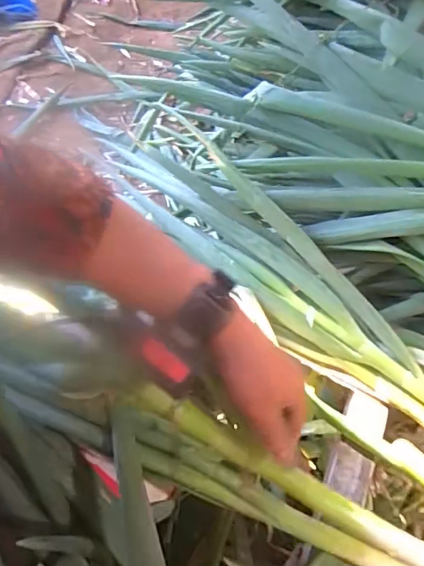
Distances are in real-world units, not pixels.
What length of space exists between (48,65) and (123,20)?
29.4 cm

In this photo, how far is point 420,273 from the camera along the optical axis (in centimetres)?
52.7

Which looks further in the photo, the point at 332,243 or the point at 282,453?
the point at 332,243

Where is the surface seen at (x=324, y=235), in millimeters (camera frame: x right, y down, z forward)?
(133, -60, 548)

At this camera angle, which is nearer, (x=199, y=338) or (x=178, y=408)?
(x=199, y=338)

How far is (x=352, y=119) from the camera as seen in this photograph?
51.8 cm

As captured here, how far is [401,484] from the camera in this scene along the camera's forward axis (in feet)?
2.63

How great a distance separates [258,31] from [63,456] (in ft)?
1.75

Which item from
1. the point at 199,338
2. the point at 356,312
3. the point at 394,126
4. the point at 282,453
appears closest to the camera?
the point at 199,338

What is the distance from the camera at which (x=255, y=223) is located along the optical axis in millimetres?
578

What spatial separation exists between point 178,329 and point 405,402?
30.0 cm

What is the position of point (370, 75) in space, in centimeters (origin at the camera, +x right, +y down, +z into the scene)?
(17.9, -23.5, 49.8)

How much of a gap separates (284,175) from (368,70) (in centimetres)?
15.5

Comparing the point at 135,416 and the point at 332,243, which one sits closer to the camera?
the point at 135,416

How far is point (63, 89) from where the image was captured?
46.73 inches

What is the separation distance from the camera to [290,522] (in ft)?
1.46

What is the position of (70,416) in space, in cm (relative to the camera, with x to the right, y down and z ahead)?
(-12.3, 11.2, 41.1)

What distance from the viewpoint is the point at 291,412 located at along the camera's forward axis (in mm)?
412

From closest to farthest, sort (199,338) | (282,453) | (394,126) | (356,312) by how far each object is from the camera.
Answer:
1. (199,338)
2. (282,453)
3. (394,126)
4. (356,312)

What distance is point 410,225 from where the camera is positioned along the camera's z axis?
1.648 ft

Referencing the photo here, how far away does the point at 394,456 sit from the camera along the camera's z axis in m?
0.50

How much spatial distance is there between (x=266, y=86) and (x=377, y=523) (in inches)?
18.30

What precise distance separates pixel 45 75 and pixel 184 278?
3.621ft
